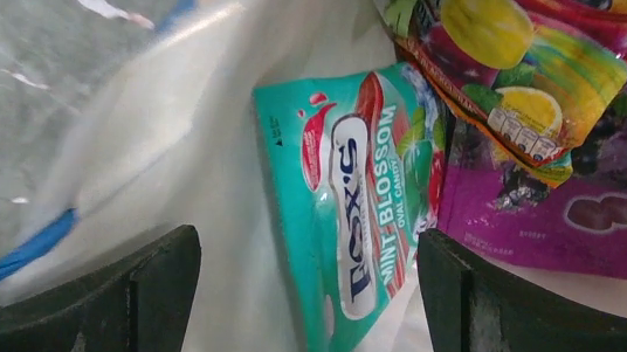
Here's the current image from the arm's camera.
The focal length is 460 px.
**Suppose the fruit candy packet at (355, 144) stays put and the purple packet at (604, 223) is blown toward it. Would the purple packet at (604, 223) drift to the right in the photo?**
no

**To shift the view from the fruit candy packet at (355, 144) toward the purple packet at (604, 223), should the camera pan right or left?**
right

**If a horizontal line sweeps up the photo from its bottom edge, which would it touch first, the purple packet at (604, 223) or the fruit candy packet at (355, 144)?**
the purple packet

